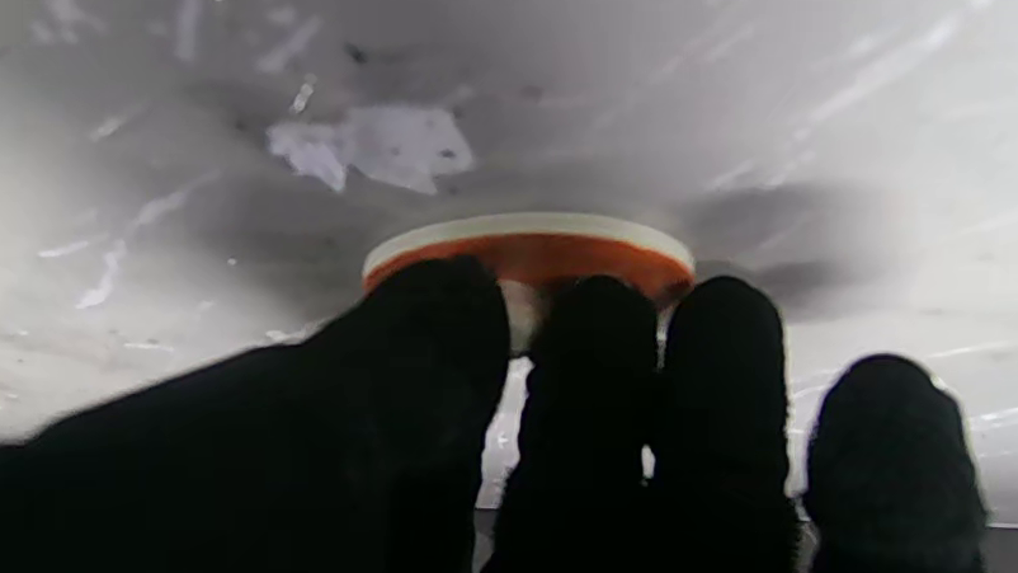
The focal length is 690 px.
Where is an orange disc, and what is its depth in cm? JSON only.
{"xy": [529, 254], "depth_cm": 10.3}
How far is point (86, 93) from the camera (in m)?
0.08
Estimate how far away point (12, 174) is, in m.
0.10
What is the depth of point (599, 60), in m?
0.07
